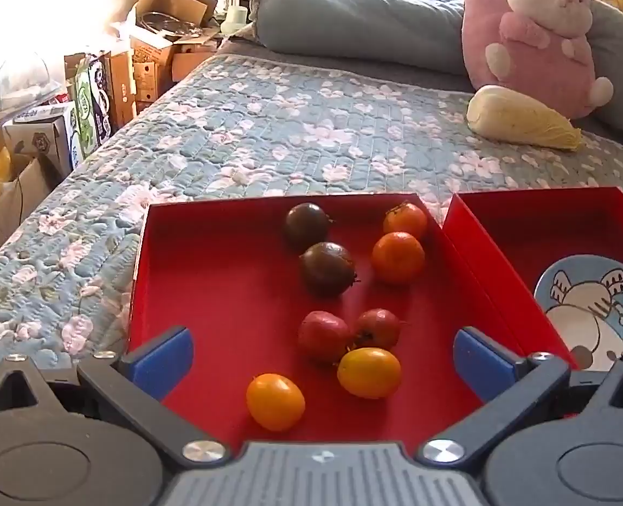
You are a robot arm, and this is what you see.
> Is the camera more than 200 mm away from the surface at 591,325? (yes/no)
Yes.
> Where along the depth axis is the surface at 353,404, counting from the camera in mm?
Looks like 236 mm.
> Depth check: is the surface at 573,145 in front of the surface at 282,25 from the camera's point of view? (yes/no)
Yes.
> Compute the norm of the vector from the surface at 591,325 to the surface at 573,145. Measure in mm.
393 mm or so.
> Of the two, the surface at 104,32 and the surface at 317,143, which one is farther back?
The more distant is the surface at 104,32.
